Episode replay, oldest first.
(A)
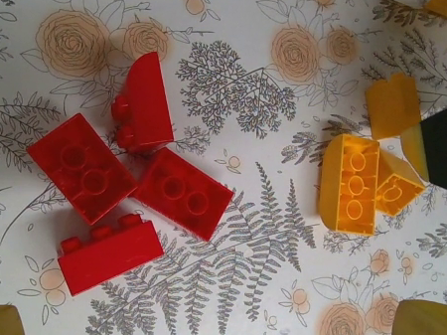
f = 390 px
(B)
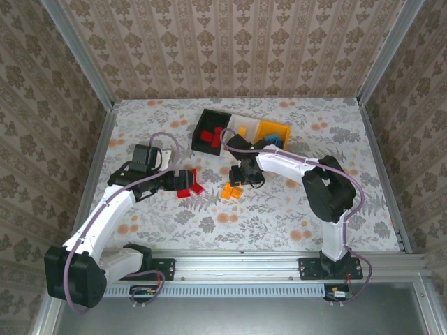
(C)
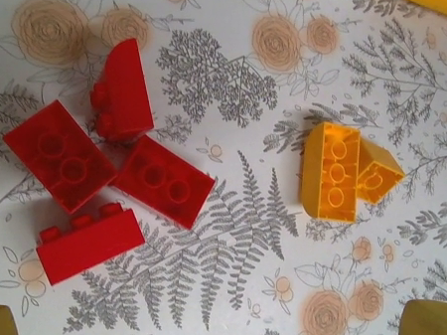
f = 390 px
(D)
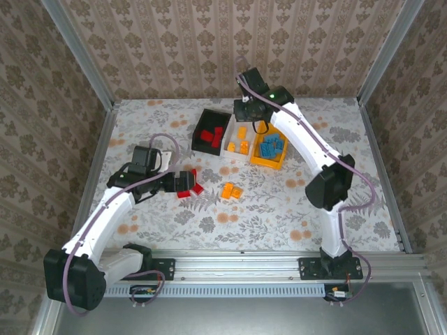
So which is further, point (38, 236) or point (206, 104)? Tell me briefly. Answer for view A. Looks like point (206, 104).
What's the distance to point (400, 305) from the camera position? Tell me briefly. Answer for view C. Roughly 30.4 cm from the viewpoint.
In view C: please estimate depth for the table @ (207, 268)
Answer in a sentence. The depth is 23.7 cm.
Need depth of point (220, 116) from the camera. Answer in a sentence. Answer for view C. I'd estimate 25.0 cm.
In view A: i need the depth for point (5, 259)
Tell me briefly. Somewhere near 18.9 cm.
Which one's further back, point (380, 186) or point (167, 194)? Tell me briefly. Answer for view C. Probably point (380, 186).
